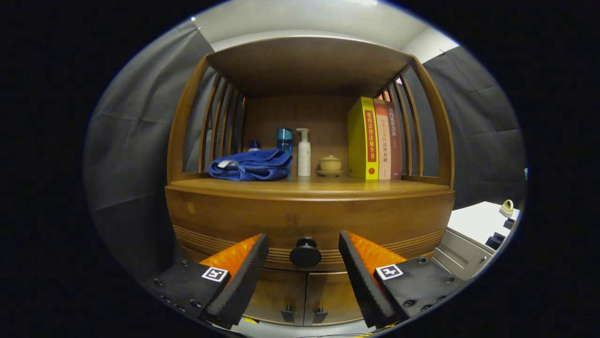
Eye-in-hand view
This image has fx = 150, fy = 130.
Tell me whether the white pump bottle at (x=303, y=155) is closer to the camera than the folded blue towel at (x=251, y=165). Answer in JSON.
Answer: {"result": false}
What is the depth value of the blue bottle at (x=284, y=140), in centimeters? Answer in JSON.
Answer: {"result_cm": 51.7}
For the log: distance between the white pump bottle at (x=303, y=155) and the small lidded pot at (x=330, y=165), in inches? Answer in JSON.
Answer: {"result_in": 4.1}
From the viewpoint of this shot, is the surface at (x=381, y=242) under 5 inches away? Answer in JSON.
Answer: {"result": false}
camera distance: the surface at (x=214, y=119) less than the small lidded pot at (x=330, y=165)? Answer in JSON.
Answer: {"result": true}
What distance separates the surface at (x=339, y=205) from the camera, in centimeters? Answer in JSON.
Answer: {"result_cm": 20.7}
